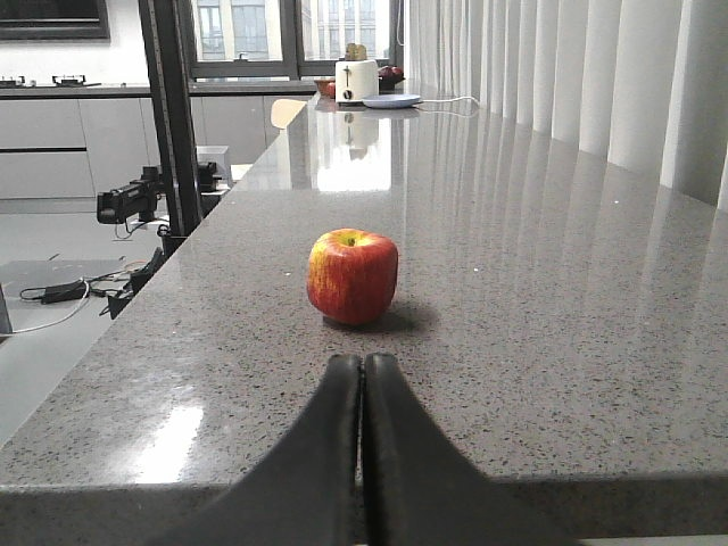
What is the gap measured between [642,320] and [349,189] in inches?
20.79

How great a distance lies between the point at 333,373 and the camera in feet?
0.353

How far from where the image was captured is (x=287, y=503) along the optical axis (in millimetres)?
66

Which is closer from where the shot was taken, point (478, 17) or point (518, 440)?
point (518, 440)

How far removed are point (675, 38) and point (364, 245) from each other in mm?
727

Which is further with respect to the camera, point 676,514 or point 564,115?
point 564,115

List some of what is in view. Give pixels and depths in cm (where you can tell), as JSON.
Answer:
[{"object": "countertop", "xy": [342, 172]}, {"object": "apple", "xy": [352, 276], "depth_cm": 40.7}]

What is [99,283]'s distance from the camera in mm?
2825

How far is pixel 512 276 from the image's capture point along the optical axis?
1.737 ft

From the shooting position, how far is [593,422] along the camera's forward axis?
32.0cm

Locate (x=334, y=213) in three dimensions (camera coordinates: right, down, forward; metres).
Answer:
(-0.037, -0.056, 0.758)

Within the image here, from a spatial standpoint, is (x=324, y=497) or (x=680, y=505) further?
(x=680, y=505)

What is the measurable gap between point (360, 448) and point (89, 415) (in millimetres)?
281

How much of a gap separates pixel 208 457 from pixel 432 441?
0.245 metres

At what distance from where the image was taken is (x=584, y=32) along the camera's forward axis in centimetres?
118.3

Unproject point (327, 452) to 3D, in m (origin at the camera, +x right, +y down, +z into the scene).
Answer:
(-0.005, 0.028, 0.079)

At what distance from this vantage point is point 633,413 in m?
0.328

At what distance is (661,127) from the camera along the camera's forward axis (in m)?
0.915
